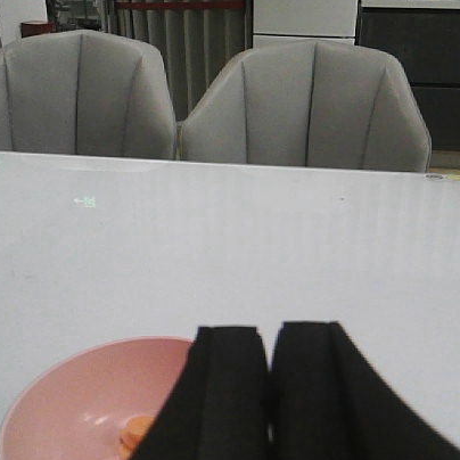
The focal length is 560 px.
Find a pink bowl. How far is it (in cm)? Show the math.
Position in the image: (60, 428)
Endpoints: (64, 361), (117, 442)
Apparent size = √((117 - 64)² + (442 - 361)²) = 97 px
Physical size ≈ 6.4 cm
Depth = focal length × physical size / apparent size = 560 × 6.4 / 97 = 36.9 cm
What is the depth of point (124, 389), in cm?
39.3
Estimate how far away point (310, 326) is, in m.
0.116
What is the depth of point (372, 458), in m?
0.073
